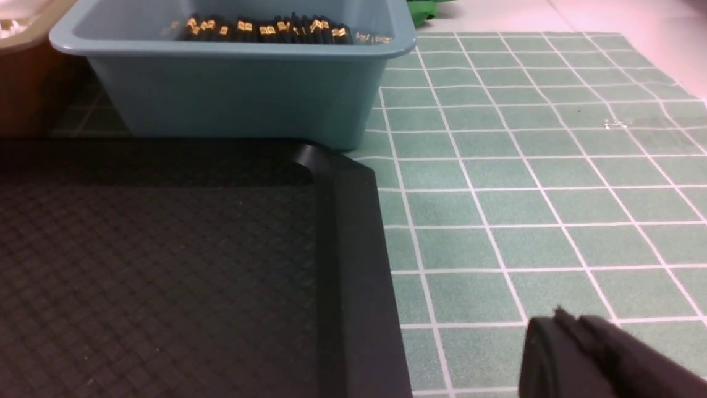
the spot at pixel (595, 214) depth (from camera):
0.381 meters
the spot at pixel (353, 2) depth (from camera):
0.581 meters
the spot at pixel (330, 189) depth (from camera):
0.351 meters
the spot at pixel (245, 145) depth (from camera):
0.403 meters
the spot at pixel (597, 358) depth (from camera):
0.092 meters
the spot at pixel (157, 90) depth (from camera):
0.371 meters
